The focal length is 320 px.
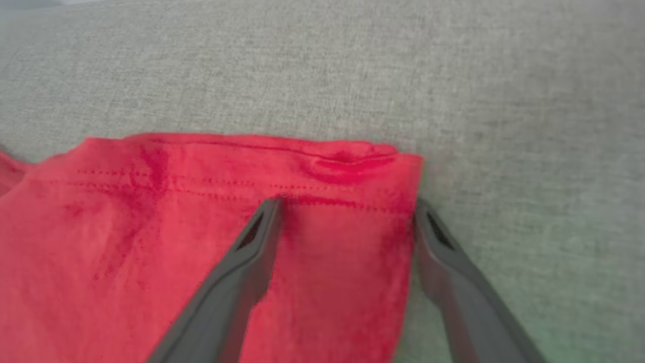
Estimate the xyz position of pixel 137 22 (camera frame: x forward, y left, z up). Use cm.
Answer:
(18.5, 10.6, 9.1)

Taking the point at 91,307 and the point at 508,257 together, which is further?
the point at 91,307

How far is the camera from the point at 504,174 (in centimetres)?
10.8

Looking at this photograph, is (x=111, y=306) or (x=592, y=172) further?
(x=111, y=306)

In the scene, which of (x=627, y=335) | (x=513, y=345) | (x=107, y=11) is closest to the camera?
(x=513, y=345)

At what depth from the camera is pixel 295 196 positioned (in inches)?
4.50

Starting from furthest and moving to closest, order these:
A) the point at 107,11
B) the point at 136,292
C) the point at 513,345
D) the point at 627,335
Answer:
the point at 107,11 > the point at 136,292 > the point at 627,335 > the point at 513,345

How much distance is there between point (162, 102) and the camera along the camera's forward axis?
0.524 feet

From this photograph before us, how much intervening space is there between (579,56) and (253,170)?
4.96 inches

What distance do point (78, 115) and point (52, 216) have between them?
0.064 meters

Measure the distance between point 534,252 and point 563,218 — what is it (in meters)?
0.015

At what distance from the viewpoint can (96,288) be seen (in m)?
0.128

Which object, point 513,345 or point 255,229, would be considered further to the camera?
point 255,229

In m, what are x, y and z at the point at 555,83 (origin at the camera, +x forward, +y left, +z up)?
(0.111, -0.086, 0.036)

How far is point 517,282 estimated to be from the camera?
0.328 feet

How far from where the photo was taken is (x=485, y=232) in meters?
0.105

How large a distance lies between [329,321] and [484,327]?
4.9 cm

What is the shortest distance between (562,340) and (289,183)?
0.339 ft

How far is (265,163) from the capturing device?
4.61 inches

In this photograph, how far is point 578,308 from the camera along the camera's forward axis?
0.093 meters

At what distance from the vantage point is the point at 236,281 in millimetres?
75

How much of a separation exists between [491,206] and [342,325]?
2.53 inches

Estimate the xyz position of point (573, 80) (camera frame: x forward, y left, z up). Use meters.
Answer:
(0.108, -0.091, 0.037)
